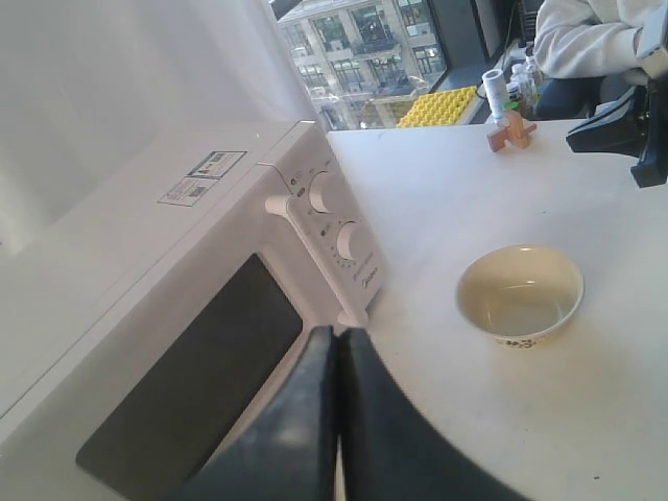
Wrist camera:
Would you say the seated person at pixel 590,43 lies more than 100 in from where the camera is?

nope

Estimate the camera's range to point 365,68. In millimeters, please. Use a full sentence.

In camera coordinates, point 365,68 has a depth of 3436 mm.

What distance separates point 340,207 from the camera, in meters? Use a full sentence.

In camera coordinates, point 340,207 has a depth of 0.582 m.

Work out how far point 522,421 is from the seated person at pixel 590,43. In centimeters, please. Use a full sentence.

A string stretched from point 522,421 to the seated person at pixel 590,43 would measure 83.5 cm.

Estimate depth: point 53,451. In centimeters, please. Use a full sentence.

Point 53,451 lies at roughly 38.0 cm from the camera.

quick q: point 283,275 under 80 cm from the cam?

yep

